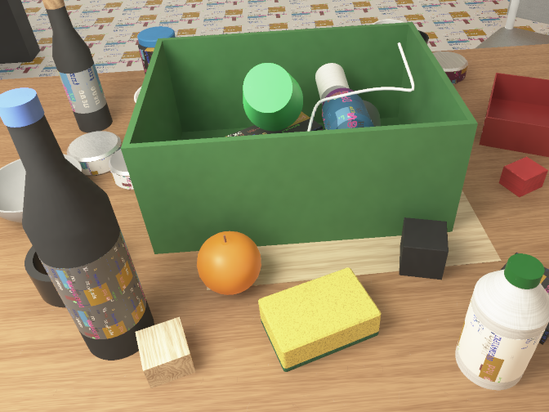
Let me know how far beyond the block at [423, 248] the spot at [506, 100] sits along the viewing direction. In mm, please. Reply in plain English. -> The depth offset of the spot at [506, 100] relative to the block at [423, 248] is 327 mm.
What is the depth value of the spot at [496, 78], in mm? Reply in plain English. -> Along the camera's viewing axis, the spot at [496, 78] is 892 mm out.
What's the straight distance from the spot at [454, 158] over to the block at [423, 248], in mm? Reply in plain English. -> Going straight from the spot at [454, 158] to the block at [423, 248] covers 113 mm.
